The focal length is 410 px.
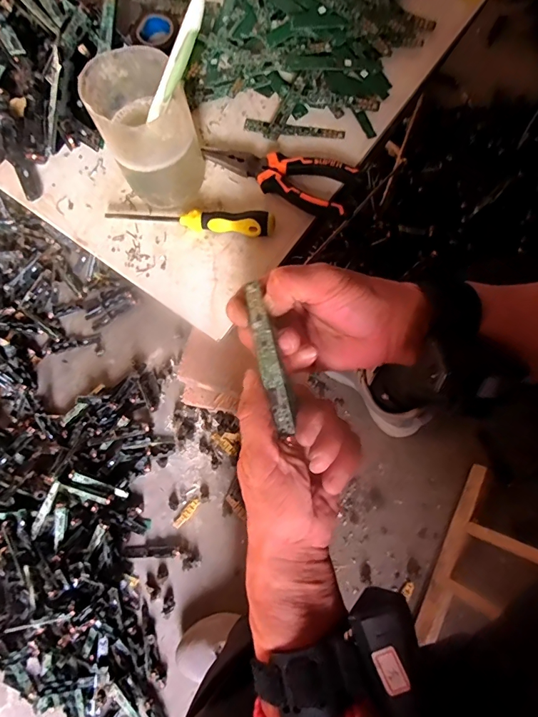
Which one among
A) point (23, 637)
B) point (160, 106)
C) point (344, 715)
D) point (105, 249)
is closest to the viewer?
point (344, 715)

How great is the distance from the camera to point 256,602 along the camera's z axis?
0.25 metres

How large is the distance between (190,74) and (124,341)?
514 millimetres

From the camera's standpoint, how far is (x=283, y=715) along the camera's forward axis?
0.746ft

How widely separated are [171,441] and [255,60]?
0.60 metres

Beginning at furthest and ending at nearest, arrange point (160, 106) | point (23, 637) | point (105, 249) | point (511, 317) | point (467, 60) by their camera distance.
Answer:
point (467, 60) > point (23, 637) > point (105, 249) > point (160, 106) > point (511, 317)

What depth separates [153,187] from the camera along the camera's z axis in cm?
36.5

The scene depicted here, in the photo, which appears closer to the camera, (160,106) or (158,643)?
(160,106)

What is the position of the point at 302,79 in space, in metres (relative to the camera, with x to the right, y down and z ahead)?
(0.033, -0.276, 0.409)

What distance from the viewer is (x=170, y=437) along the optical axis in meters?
0.77

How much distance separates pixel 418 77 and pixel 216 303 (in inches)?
12.00

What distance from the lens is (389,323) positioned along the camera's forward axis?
0.28m

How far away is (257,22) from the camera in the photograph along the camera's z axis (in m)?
0.42

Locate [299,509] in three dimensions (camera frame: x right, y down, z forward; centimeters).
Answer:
(1.8, 9.0, 24.7)

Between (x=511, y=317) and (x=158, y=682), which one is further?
(x=158, y=682)

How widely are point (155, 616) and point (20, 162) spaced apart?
27.03 inches

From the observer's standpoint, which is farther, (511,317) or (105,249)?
(105,249)

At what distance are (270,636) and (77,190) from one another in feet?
1.33

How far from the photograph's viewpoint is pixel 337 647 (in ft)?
0.80

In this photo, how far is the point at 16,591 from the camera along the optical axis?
643 mm

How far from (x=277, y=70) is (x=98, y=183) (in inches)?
8.51

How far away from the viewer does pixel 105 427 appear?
76.4 centimetres

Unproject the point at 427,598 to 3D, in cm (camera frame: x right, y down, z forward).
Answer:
(26.1, 39.5, 68.1)
